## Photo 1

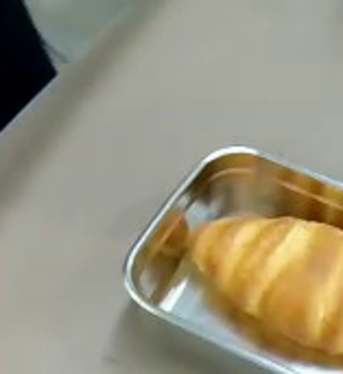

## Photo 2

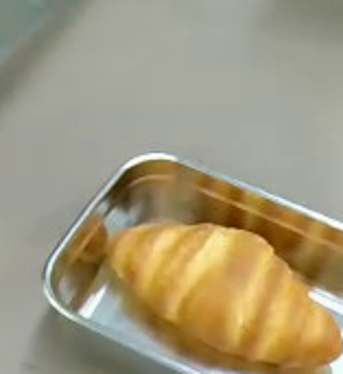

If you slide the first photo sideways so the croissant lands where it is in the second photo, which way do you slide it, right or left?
left
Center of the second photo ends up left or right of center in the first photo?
right
